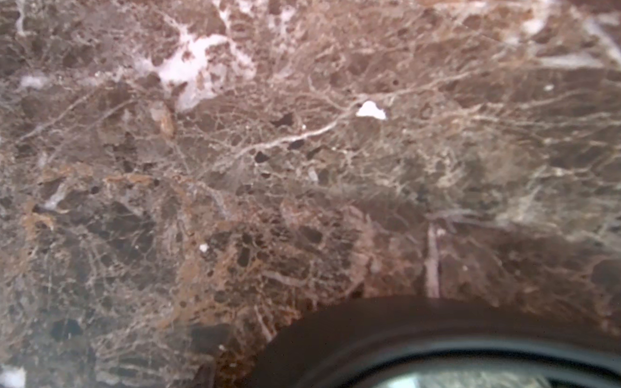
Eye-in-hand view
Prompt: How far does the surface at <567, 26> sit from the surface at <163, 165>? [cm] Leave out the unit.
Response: 14.0

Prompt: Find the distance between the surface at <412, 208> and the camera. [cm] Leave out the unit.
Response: 10.6

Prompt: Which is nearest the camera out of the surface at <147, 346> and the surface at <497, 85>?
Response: surface at <147, 346>

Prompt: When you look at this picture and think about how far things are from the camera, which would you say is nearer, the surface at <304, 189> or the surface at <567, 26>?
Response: surface at <304, 189>

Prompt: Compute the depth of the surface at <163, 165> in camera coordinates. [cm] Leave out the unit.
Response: 9.5

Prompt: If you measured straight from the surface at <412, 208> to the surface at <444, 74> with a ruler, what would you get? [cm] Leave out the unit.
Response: 4.3

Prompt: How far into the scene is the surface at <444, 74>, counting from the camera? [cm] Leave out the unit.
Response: 11.4

